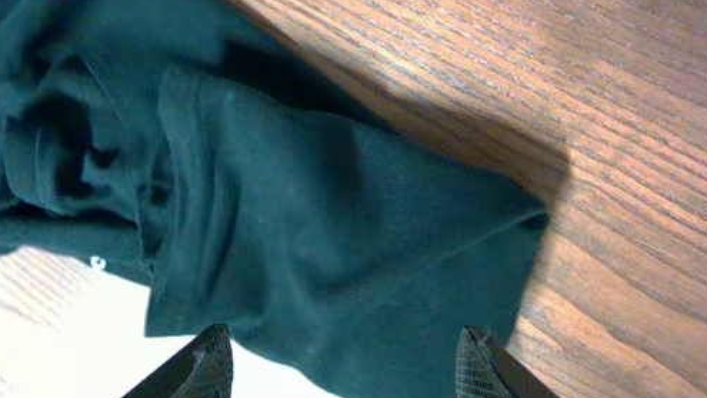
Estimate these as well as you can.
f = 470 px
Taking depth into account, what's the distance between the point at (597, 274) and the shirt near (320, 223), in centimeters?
~13.4 centimeters
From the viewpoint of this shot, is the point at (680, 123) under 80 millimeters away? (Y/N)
N
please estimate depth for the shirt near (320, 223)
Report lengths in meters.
Roughly 0.220 meters.
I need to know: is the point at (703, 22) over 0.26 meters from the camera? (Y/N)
N
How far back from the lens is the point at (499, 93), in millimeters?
It's 215 millimeters away.
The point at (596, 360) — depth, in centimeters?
23.1 centimeters from the camera.
